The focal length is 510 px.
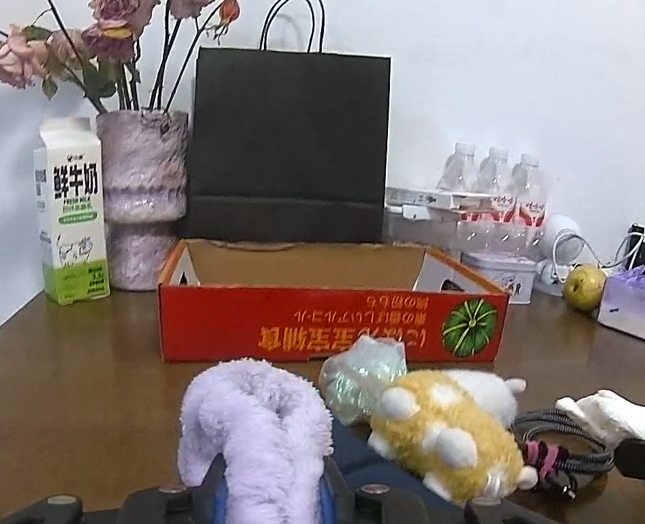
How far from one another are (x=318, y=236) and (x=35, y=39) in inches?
17.12

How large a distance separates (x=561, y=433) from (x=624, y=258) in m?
0.700

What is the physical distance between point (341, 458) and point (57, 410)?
22.1cm

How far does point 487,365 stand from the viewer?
0.478m

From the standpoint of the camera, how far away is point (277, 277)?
66.1cm

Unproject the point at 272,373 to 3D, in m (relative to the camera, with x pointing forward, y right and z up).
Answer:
(0.165, -0.017, -0.037)

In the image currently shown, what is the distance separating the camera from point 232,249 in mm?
643

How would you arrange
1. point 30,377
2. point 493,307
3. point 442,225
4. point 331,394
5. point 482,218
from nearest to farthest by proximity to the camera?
1. point 331,394
2. point 30,377
3. point 493,307
4. point 442,225
5. point 482,218

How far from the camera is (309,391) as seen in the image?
15.7 centimetres

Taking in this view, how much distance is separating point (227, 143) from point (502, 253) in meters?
0.442

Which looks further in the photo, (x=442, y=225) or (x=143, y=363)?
(x=442, y=225)

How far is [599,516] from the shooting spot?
252mm

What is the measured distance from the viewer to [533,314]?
66.6 cm

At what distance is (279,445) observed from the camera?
12.6 cm

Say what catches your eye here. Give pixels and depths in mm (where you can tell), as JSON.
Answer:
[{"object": "open red cardboard box", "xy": [333, 318], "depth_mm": 446}, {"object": "fluffy lilac band", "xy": [257, 445]}, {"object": "purple packet", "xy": [635, 304], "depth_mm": 610}, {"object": "brown table", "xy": [4, 418], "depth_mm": 310}, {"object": "milk carton", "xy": [72, 214], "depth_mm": 567}, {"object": "coiled grey cable", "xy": [564, 454]}]

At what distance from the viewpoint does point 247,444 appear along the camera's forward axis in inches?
4.91

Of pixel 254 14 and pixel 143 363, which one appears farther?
pixel 254 14

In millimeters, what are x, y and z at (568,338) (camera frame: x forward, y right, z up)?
(580, 310, -85)
